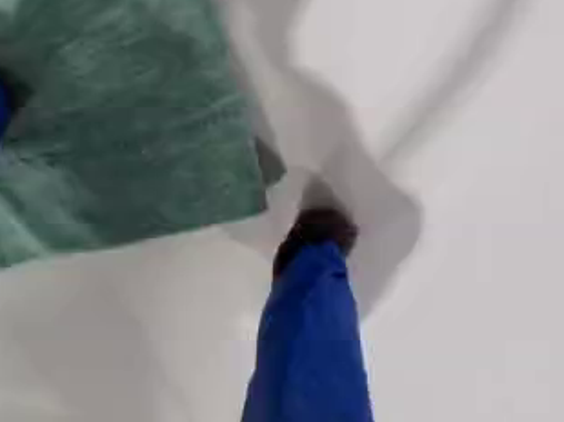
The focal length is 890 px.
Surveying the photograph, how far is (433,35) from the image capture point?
178 millimetres

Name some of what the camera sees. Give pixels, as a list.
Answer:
- sleeve cloth [71, 28]

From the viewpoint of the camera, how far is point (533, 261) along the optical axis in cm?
19.5

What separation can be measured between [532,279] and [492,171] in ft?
0.091

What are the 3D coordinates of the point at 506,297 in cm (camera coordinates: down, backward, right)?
(2.0, -20.0, 5.1)

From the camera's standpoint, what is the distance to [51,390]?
23.9 centimetres

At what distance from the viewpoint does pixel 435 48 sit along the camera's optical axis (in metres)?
0.178

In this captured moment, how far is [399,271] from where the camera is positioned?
20.3 cm

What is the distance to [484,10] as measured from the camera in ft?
0.569

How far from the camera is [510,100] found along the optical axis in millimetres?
180

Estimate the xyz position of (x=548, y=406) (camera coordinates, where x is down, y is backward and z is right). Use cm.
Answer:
(4.7, -21.1, 6.4)

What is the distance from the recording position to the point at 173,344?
22.5 centimetres
